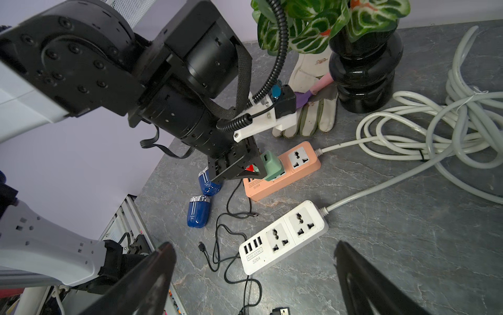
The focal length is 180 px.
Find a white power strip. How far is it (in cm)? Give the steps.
Pixel: (302, 224)
Endpoints: (242, 265), (319, 213)
Apparent size = √((319 - 242)² + (265 - 213)²) = 93 px
True size ≈ 15.8 cm
Distance from the camera = focal length · true size / apparent size = 180 · 15.8 / 93 = 30.6 cm
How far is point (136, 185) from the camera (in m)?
0.699
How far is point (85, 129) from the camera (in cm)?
54.6
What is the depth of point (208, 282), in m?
0.365
